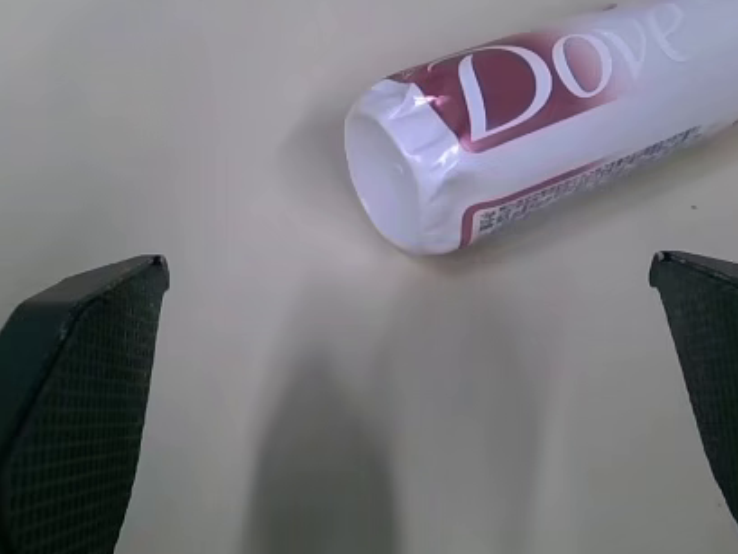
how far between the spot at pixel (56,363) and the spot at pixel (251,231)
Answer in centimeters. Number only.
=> 9.9
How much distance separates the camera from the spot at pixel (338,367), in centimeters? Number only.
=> 14.3
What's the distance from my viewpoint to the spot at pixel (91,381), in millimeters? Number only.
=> 73
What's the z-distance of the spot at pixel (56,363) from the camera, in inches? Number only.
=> 2.6
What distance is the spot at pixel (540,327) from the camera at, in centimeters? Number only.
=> 15.2
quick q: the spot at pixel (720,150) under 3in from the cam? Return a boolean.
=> False
